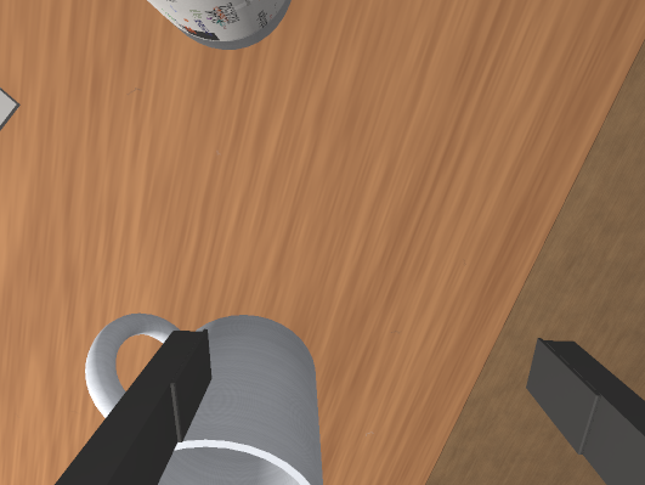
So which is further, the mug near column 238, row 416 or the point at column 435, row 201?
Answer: The point at column 435, row 201 is farther.
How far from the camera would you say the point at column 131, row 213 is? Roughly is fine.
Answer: About 19 cm.
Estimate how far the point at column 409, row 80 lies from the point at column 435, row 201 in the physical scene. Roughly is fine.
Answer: ~6 cm
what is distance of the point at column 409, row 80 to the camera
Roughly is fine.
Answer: Looks like 18 cm.
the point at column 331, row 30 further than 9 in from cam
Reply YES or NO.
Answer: NO
